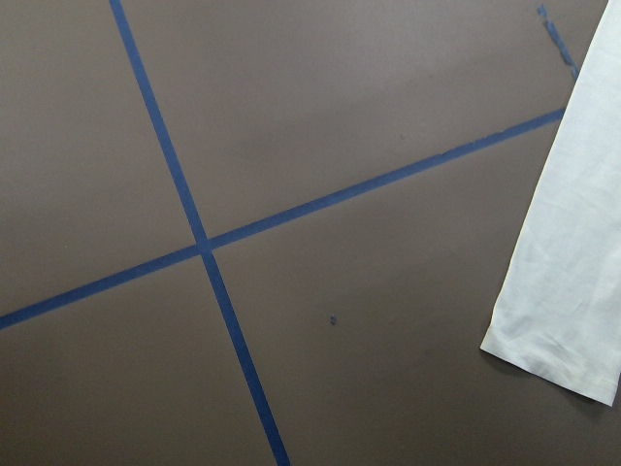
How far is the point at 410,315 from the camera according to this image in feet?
1.271

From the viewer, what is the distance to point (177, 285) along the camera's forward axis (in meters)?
0.377

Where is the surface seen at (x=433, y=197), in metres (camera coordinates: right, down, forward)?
(0.111, -0.035, 0.411)

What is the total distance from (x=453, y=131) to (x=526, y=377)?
22.8cm

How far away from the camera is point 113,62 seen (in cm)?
41.4

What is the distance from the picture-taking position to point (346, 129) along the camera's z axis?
1.374 feet

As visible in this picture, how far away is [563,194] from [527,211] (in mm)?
40

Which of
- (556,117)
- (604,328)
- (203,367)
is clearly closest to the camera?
(203,367)

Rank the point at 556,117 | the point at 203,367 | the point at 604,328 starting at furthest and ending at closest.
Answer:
the point at 556,117 > the point at 604,328 > the point at 203,367

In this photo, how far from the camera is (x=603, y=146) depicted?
17.10 inches

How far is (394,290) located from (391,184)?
96 mm

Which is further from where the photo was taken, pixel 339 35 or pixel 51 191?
pixel 339 35

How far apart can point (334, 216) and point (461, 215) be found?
4.58 inches

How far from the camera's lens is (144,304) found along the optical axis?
14.64 inches

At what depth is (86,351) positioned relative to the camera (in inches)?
14.20

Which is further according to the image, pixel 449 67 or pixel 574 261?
pixel 449 67

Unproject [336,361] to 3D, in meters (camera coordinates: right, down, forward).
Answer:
(0.021, 0.104, 0.374)

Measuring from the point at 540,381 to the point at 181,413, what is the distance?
0.300 m

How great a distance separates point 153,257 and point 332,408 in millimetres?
193

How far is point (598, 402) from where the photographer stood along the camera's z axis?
385 millimetres

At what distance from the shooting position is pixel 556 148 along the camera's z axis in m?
0.431

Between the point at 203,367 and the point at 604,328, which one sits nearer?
the point at 203,367

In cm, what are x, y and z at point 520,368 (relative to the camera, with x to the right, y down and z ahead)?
(17.9, 11.3, 38.5)
